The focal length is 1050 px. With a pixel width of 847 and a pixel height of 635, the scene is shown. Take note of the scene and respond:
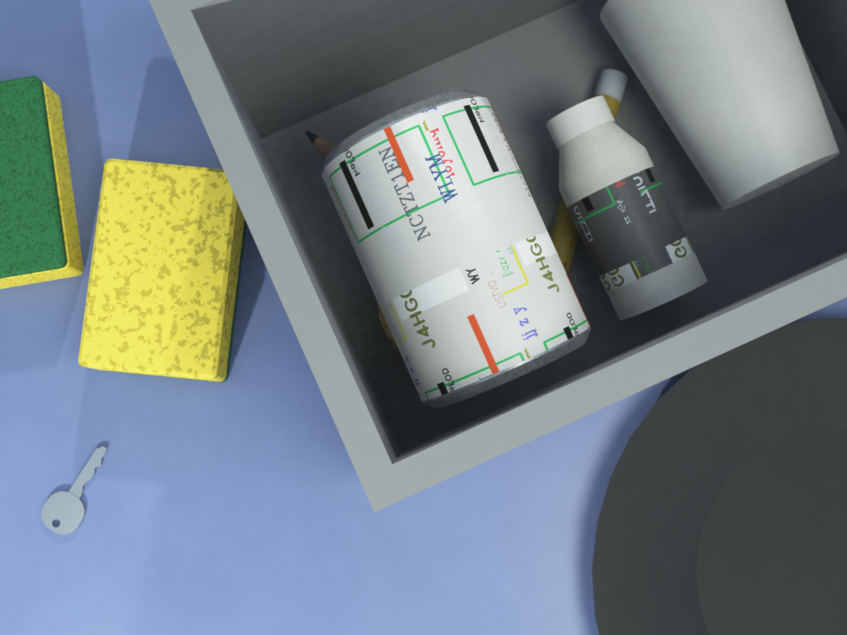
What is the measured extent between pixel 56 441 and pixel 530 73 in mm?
305

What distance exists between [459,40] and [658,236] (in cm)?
14.3

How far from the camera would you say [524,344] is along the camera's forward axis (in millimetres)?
391

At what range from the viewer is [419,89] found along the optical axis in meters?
0.544

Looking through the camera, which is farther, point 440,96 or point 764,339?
point 764,339

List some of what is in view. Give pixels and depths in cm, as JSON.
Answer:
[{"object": "can", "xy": [454, 247], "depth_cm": 39.1}, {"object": "sponge", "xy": [164, 272], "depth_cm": 50.1}]

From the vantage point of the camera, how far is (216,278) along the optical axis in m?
0.501

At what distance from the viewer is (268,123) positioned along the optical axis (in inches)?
20.60

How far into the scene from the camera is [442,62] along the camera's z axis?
54.5cm

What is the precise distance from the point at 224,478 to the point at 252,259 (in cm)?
11.1

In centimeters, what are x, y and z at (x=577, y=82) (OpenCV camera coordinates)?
(7.9, -12.2, 54.4)

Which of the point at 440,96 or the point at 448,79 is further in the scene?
the point at 448,79

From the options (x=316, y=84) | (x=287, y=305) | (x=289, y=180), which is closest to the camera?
(x=287, y=305)

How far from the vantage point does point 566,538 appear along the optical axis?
523 millimetres

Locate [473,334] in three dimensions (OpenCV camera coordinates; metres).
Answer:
(0.018, 0.006, 0.391)

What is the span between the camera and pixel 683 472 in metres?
0.516

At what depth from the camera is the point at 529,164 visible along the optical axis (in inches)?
21.24

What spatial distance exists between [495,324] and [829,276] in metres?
0.118
